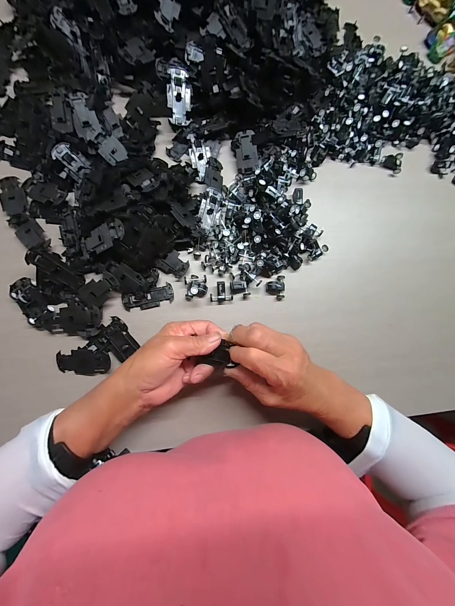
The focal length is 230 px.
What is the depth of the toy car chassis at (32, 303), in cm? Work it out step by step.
Edges: (13, 282), (46, 328)
Physical span ≈ 6.7 cm
Apparent span = √((46 − 13)² + (328 − 282)²) = 57 px
Distance from the camera = focal length × physical span ÷ apparent span = 230 × 6.7 ÷ 57 = 27.0 cm
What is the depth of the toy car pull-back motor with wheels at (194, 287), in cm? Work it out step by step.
Edges: (191, 274), (191, 299)
Physical span ≈ 3.3 cm
Apparent span = 299 − 274 = 25 px
Distance from the camera = focal length × physical span ÷ apparent span = 230 × 3.3 ÷ 25 = 30.4 cm
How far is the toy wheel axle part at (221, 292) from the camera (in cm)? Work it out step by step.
Edges: (221, 280), (221, 304)
Physical span ≈ 3.2 cm
Apparent span = 304 − 280 = 24 px
Distance from the camera = focal length × physical span ÷ apparent span = 230 × 3.2 ÷ 24 = 30.7 cm
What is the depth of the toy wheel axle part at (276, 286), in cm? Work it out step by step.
Edges: (278, 275), (278, 300)
Physical span ≈ 3.5 cm
Apparent span = 300 − 275 = 25 px
Distance from the camera = focal length × physical span ÷ apparent span = 230 × 3.5 ÷ 25 = 32.2 cm
